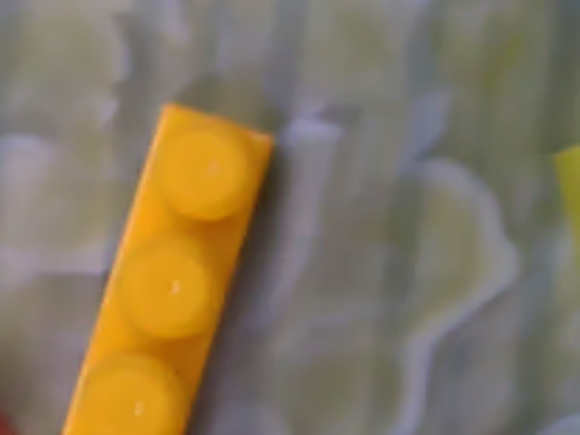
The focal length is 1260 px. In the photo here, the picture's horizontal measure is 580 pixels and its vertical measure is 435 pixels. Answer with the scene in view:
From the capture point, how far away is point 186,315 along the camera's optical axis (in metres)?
0.32

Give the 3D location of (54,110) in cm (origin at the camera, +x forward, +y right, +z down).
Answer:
(35.3, -6.6, -3.0)

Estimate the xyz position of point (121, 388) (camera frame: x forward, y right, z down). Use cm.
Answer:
(31.3, -4.2, 4.3)

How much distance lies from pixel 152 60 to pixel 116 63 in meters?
0.01

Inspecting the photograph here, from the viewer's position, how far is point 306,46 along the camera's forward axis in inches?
14.39

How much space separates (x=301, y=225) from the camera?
1.186ft

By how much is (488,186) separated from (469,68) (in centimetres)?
3.4

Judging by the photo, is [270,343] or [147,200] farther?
[270,343]

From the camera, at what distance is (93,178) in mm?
353

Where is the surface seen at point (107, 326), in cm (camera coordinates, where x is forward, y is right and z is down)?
(32.7, -4.8, 2.9)

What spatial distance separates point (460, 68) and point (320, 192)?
0.05 m

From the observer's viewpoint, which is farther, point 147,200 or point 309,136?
point 309,136

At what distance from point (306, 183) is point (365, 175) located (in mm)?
17

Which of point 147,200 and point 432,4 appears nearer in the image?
point 147,200

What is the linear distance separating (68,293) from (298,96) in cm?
8.6

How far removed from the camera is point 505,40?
37.4cm

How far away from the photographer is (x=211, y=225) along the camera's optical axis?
12.91 inches

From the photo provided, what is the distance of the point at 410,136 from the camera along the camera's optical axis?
1.208 feet

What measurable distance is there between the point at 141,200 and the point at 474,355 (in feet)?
0.35

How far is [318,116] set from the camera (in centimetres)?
36.5

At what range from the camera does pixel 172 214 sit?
32.7 cm
